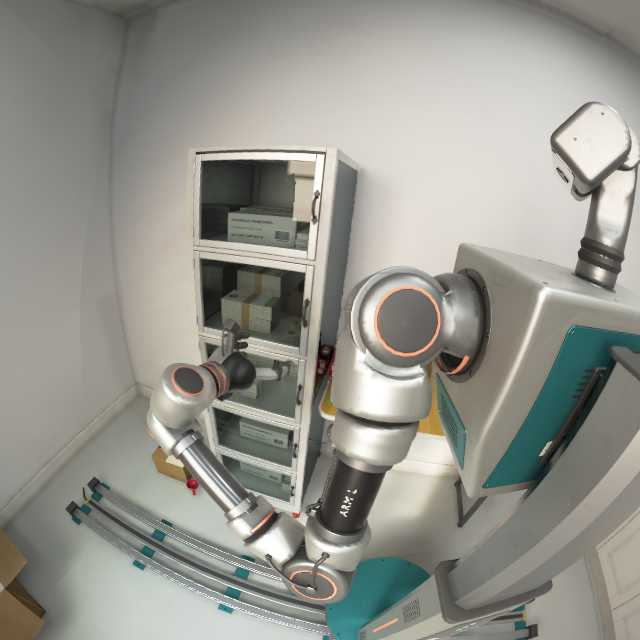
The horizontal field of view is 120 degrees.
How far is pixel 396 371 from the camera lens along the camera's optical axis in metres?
0.286

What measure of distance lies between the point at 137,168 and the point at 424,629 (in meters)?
2.001

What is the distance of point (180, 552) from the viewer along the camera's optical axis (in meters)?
0.983

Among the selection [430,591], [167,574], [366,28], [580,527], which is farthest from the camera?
[167,574]

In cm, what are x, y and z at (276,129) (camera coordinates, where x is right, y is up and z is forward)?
(-17.6, 77.0, 106.3)

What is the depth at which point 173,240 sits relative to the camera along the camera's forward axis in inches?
54.09

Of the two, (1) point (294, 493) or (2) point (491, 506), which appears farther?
(2) point (491, 506)

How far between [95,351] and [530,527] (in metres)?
2.018

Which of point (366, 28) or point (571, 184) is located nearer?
point (571, 184)

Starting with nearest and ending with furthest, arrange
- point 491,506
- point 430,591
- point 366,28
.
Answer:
1. point 430,591
2. point 366,28
3. point 491,506

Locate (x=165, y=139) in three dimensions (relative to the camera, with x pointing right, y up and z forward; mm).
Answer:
(-747, 873, 1168)

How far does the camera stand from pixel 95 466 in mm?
1289

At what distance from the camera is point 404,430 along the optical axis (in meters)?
0.288

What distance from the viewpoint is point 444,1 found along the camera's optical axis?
66.4 centimetres

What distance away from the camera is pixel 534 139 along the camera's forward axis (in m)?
0.830

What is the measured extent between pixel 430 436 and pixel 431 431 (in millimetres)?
22

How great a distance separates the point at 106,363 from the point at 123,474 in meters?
0.697

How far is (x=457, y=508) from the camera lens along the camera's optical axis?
4.414 feet

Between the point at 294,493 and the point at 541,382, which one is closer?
the point at 541,382

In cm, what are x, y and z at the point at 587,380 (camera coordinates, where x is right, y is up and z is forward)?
(27.4, -6.2, 22.4)

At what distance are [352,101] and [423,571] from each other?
1818mm

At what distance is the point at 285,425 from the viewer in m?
1.008

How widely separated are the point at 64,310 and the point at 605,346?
191.9 cm
